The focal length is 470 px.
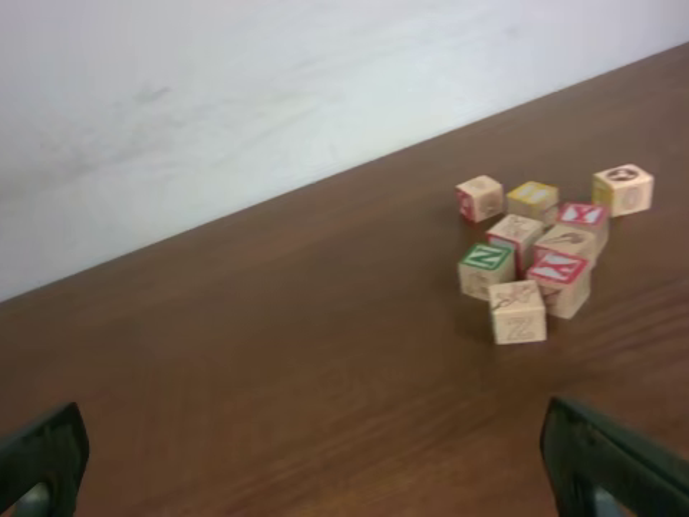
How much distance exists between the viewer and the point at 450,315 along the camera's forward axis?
0.347 meters

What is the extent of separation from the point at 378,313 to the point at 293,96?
0.338m

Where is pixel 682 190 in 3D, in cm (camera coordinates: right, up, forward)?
(28.0, 5.7, 40.0)

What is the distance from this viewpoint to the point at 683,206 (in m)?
0.383

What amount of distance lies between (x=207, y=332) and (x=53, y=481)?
33.4 cm

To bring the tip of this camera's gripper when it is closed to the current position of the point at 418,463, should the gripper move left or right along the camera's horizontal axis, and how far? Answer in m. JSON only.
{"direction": "right", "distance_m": 0.047}

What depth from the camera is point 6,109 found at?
1.653 ft

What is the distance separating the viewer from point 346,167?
64.8 centimetres

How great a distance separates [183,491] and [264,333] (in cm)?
13.8

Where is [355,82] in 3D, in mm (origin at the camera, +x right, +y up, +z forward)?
(13, 224, 594)

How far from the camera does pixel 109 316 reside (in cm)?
47.5

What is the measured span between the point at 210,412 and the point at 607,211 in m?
0.353

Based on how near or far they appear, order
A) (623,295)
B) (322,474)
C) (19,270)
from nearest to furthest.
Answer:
(322,474)
(623,295)
(19,270)

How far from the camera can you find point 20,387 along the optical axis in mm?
413

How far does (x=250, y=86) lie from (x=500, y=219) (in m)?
0.335

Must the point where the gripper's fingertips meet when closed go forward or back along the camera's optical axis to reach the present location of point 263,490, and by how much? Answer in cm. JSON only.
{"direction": "forward", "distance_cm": 17.1}

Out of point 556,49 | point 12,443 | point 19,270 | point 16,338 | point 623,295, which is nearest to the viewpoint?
point 12,443

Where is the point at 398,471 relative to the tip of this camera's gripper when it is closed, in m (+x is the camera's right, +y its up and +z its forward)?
(0.036, -0.083, 0.161)

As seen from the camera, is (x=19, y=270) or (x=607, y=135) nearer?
(x=607, y=135)

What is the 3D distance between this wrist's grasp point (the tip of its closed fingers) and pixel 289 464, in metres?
0.204

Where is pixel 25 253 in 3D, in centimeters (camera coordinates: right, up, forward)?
(-41.8, 0.7, 58.2)

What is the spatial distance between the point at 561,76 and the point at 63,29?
636mm

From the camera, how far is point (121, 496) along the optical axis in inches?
11.31

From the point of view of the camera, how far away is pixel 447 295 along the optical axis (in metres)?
0.367

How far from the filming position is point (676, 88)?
0.562 metres

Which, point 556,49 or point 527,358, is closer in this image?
point 527,358

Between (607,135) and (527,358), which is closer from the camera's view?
(527,358)
